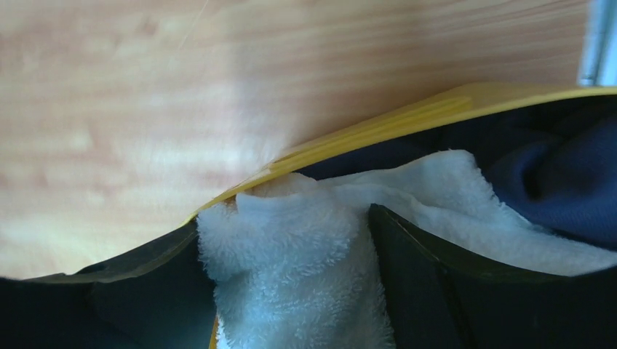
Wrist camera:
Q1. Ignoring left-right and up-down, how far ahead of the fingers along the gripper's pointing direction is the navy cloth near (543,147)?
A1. Approximately 2.9 centimetres.

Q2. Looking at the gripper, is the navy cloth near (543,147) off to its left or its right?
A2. Right.

